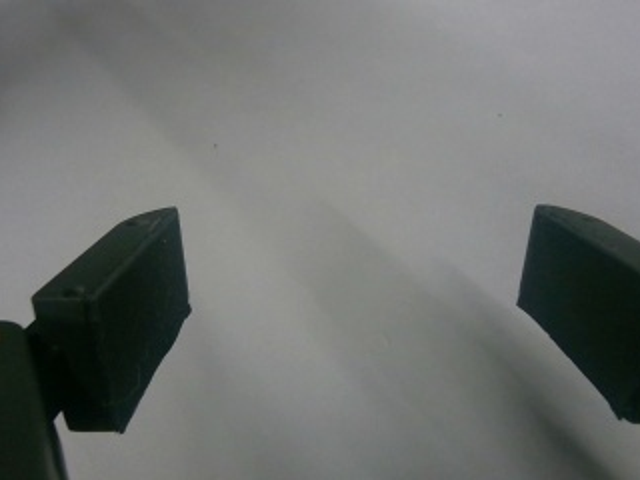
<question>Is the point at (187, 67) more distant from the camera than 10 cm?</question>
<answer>Yes</answer>
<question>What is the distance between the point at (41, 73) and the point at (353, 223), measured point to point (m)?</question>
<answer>0.223 m</answer>
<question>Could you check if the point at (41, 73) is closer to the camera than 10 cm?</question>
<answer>No</answer>
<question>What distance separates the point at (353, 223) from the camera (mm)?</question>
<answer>150 mm</answer>
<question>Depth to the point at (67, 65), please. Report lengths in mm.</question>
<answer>250 mm</answer>
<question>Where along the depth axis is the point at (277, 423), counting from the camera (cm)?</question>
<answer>12.7 cm</answer>
